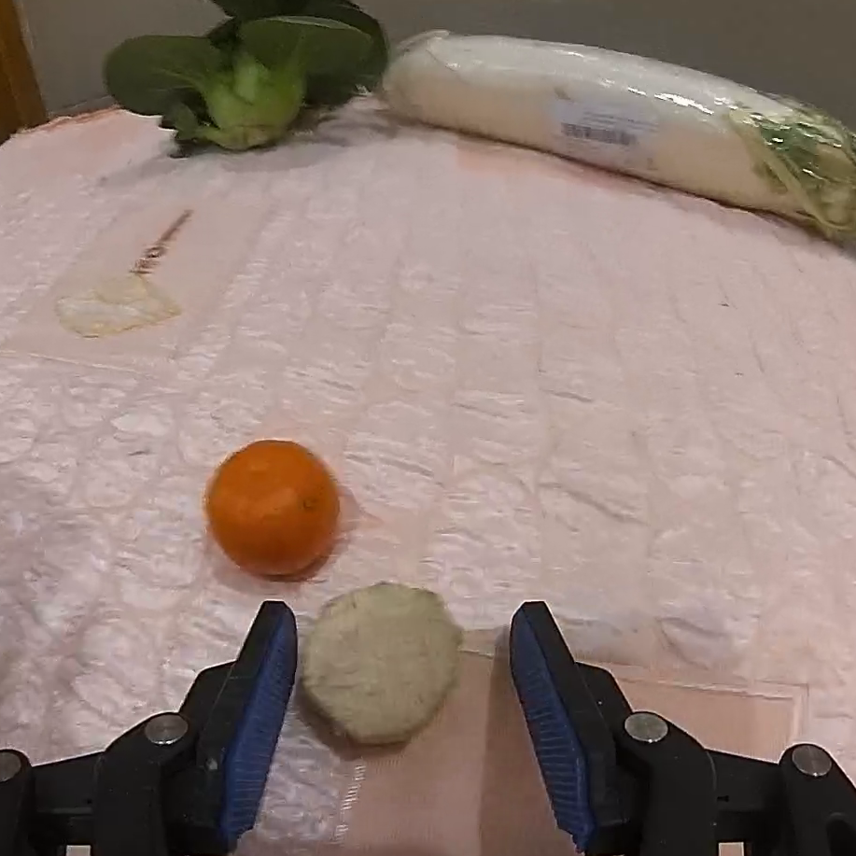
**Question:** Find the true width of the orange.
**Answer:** 0.031 m.

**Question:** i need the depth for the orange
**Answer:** 0.126 m.

